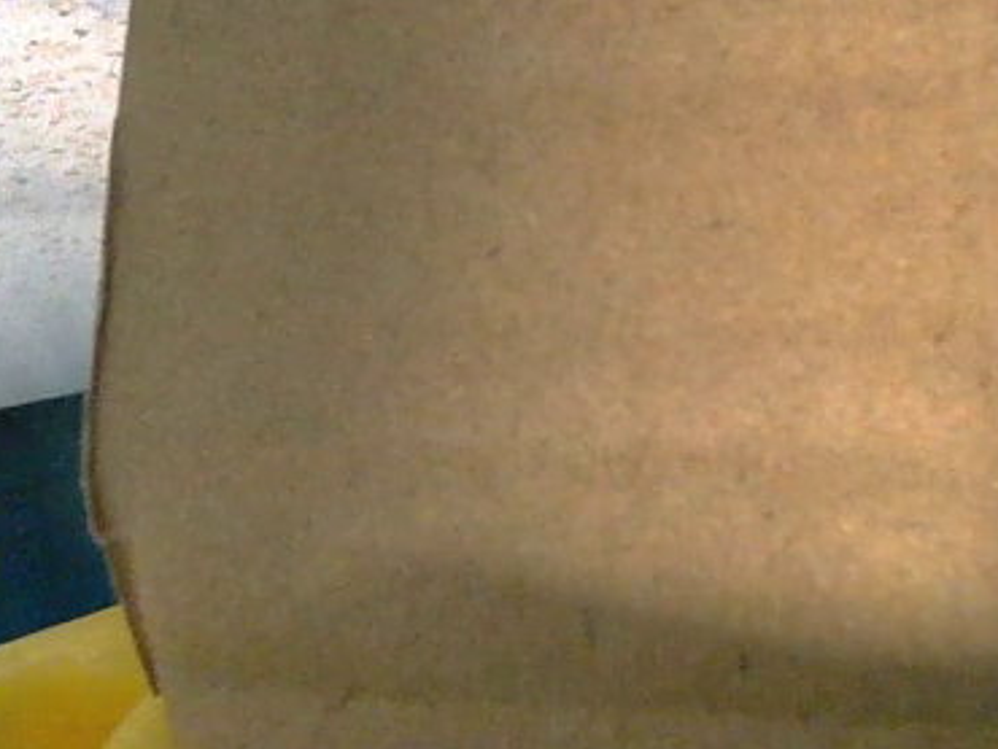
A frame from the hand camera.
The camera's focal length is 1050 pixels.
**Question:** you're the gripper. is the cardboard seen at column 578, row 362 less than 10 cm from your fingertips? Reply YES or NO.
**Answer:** YES

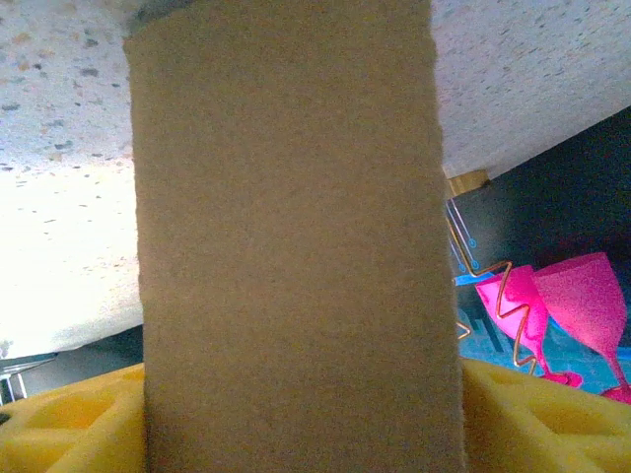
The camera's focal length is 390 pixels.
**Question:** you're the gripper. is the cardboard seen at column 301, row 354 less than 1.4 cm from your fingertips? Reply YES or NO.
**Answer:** NO

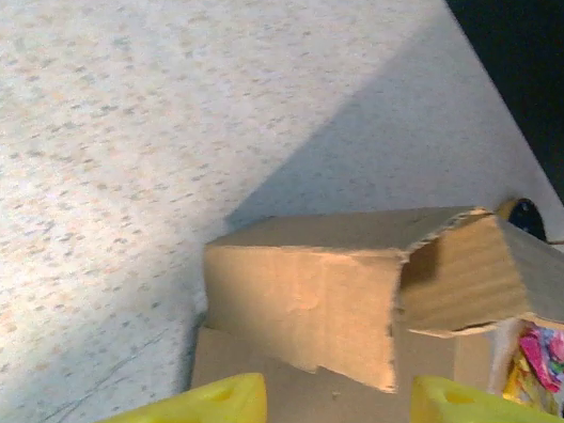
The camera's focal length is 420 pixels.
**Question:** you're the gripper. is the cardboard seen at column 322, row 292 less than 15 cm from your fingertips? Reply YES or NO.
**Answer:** YES

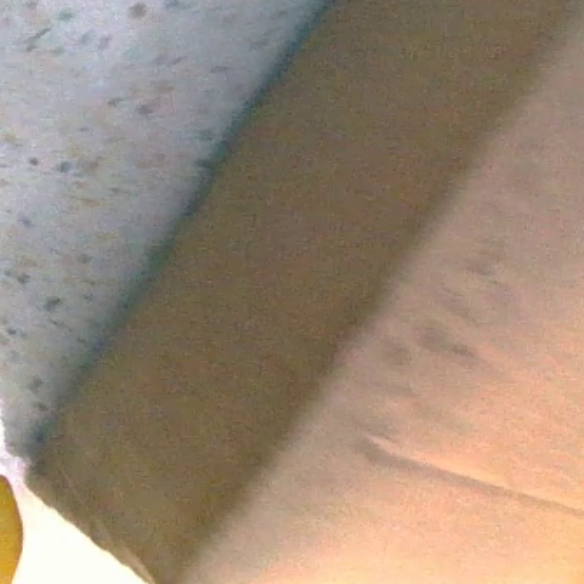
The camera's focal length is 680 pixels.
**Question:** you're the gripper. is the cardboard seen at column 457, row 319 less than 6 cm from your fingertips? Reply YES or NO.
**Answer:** YES

